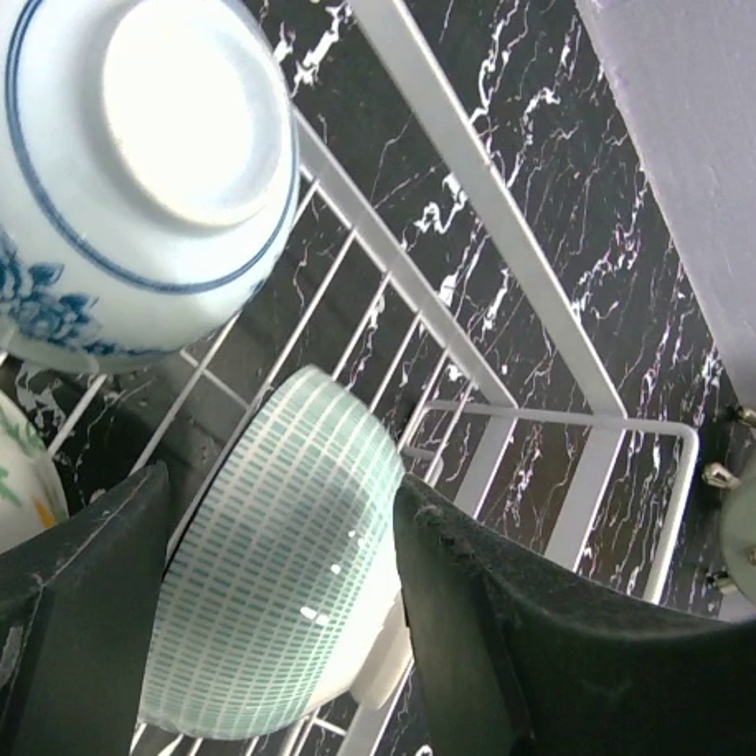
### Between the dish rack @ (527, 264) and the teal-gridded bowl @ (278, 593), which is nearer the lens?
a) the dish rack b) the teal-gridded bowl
b

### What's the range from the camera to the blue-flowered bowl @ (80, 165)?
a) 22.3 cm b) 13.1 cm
b

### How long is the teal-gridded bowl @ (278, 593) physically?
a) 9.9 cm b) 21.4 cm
a

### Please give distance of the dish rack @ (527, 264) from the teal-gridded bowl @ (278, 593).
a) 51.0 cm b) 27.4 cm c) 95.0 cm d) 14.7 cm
d

